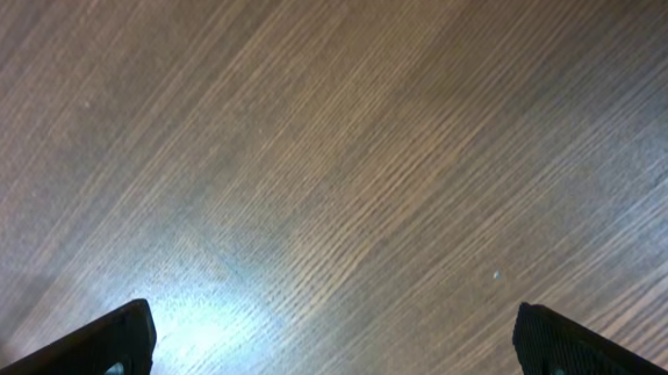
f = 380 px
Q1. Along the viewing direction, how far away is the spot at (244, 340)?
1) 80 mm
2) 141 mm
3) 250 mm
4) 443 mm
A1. 3)

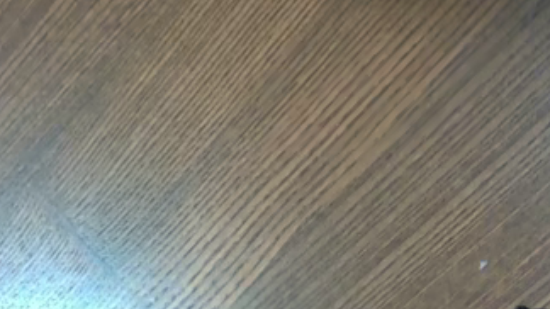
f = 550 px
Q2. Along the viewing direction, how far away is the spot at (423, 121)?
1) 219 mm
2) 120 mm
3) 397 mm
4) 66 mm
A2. 1)

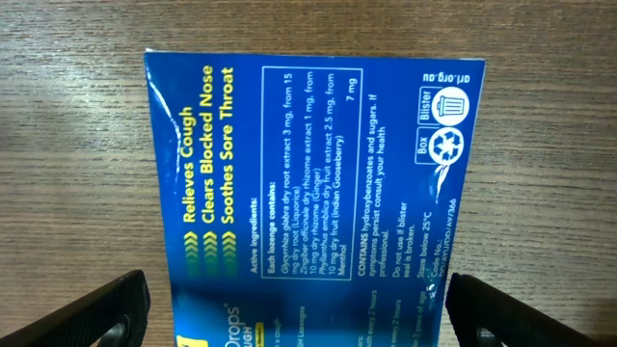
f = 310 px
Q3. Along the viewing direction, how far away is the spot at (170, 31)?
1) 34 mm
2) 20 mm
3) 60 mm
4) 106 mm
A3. 4)

